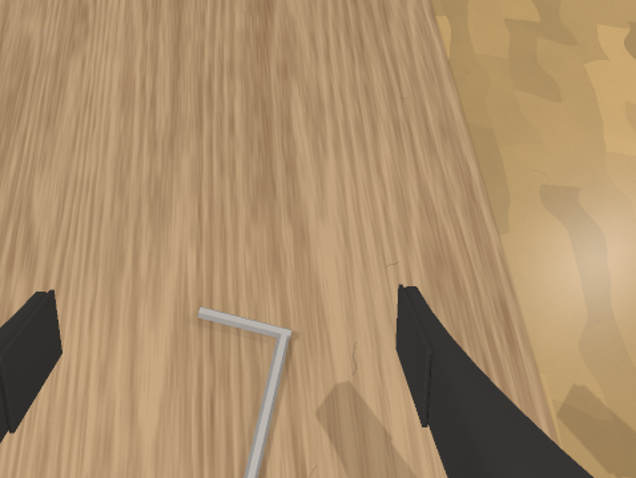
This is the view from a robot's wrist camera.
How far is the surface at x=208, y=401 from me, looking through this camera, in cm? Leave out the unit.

19.2

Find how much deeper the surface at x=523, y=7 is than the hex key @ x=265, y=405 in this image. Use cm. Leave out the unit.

12.3

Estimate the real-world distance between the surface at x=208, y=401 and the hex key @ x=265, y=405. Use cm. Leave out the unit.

1.7

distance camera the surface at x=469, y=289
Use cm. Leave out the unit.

22.6

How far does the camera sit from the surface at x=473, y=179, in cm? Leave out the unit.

25.2

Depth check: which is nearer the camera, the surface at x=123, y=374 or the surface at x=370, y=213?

surface at x=123, y=374

